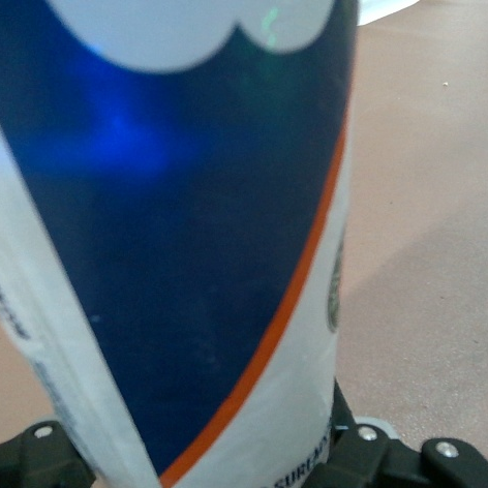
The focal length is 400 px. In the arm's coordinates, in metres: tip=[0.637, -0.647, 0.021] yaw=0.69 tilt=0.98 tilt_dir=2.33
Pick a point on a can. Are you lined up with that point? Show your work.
Can: pixel (132, 164)
Going straight down, the gripper lands at: (229, 429)
Gap right in the image ≈ 0.011 m, ignoring height (the point only appears left of the landing spot because of the viewpoint)
Gap up in the image ≈ -0.044 m, ignoring height (the point only appears above the landing spot because of the viewpoint)
Image right, in the arm's axes = (cos(yaw), sin(yaw)) = (cos(0.69), sin(0.69)) = (0.771, 0.637)
Image up, in the arm's axes = (-sin(yaw), cos(yaw)) = (-0.637, 0.771)
Move = gap right * image right + gap up * image up = 0.011 * (0.771, 0.637) + (-0.044) * (-0.637, 0.771) = (0.037, -0.027) m
Goal = tip + move = (0.637, -0.647) + (0.037, -0.027) = (0.674, -0.674) m
Length of the move = sqrt(0.037^2 + (-0.027)^2) = 0.046 m
Lined up (within 0.02 m)? 0.046 >= 0.02, so no
